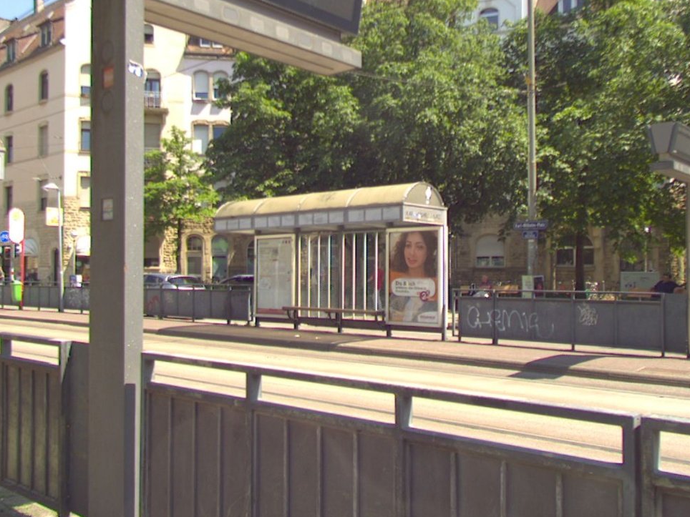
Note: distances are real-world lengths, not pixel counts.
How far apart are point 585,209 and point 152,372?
20695 mm

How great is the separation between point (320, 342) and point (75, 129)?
35.3 metres

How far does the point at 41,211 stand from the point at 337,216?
124 feet

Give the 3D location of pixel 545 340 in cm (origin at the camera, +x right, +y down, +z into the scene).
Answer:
(338, 134, 1219)

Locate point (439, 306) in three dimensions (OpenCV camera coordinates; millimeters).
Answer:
(1750, 879, 13489)

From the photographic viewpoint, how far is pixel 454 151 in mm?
23730

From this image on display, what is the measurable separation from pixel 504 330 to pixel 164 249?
3527 cm

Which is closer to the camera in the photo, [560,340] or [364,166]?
[560,340]

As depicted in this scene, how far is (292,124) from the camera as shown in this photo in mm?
31122

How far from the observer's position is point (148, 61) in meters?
3.14

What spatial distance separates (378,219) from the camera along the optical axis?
42.1ft

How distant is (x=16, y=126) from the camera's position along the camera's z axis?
156 ft

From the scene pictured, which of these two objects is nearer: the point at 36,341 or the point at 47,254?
the point at 36,341

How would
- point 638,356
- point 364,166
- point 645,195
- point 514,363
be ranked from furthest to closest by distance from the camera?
point 364,166, point 645,195, point 638,356, point 514,363

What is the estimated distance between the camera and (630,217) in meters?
25.0

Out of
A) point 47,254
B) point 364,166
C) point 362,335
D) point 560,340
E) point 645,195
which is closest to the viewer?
point 560,340

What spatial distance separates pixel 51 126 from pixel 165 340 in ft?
111

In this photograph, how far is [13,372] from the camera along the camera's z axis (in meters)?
10.2

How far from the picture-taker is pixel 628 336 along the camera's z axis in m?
11.3

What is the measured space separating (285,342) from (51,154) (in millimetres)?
36152

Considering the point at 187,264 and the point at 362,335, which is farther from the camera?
the point at 187,264

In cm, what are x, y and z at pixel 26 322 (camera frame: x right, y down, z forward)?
(-912, 176, 2017)

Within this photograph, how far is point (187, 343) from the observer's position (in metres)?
14.9
